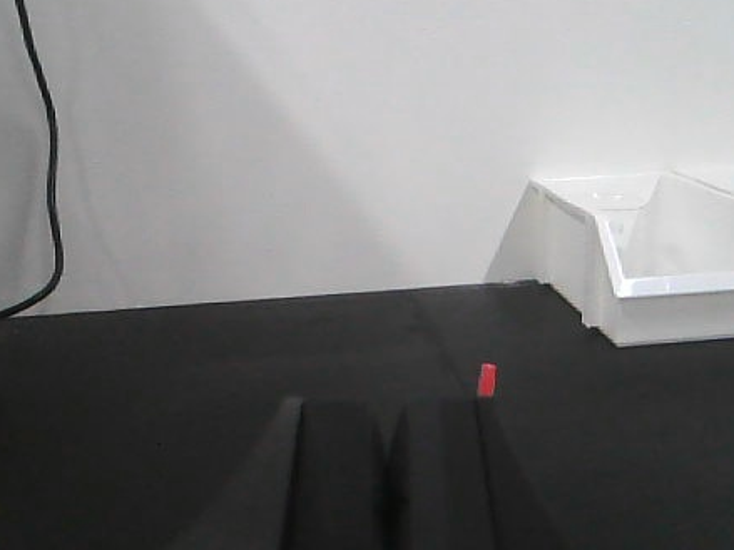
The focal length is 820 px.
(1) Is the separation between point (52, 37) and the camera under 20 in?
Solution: No.
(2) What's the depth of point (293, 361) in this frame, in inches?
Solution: Around 27.9 in.
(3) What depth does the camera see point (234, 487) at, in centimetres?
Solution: Around 9.4 cm.
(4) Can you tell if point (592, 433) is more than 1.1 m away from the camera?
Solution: No.
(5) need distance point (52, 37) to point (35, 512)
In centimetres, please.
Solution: Around 47.6 cm.
